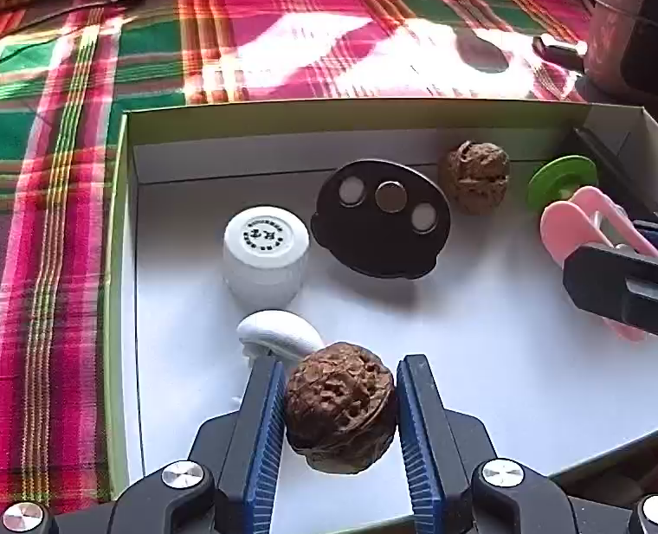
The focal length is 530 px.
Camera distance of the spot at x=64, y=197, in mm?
It's about 189 mm away.
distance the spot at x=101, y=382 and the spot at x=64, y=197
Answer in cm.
About 8.2 cm, straight-line.
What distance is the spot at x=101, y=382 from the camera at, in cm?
14.8 cm or so.
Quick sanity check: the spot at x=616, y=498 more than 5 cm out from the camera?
Yes.
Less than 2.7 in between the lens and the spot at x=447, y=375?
No.
